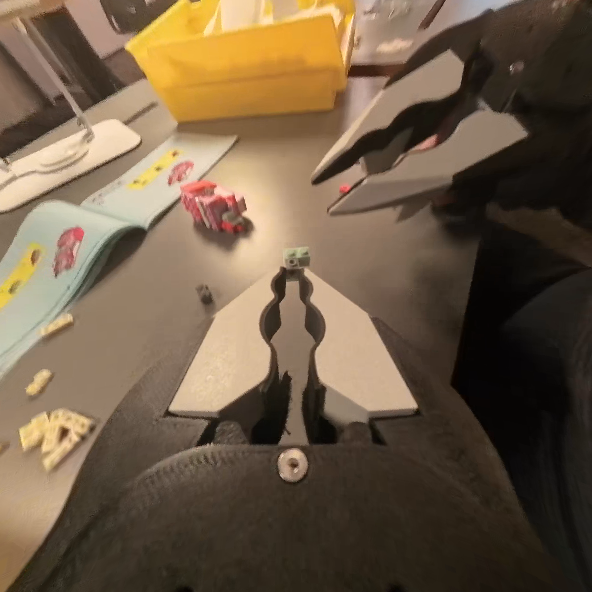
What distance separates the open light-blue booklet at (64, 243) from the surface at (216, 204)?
Approximately 0.16 m
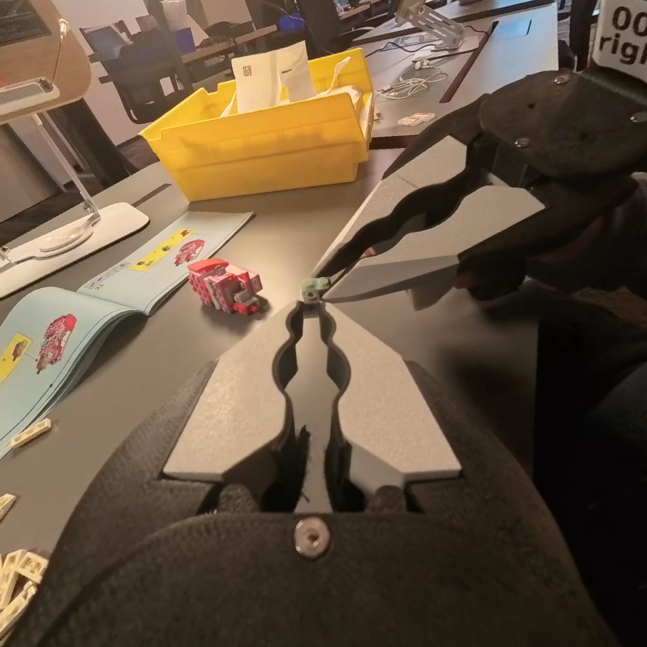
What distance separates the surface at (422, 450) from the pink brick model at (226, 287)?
Approximately 0.22 m
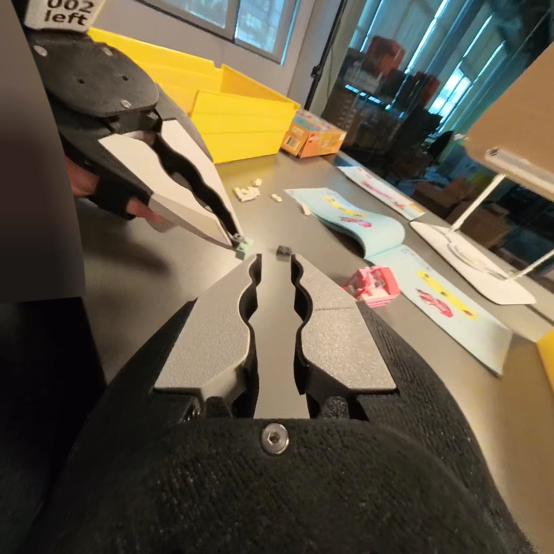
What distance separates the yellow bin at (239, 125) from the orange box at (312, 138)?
Approximately 0.24 m
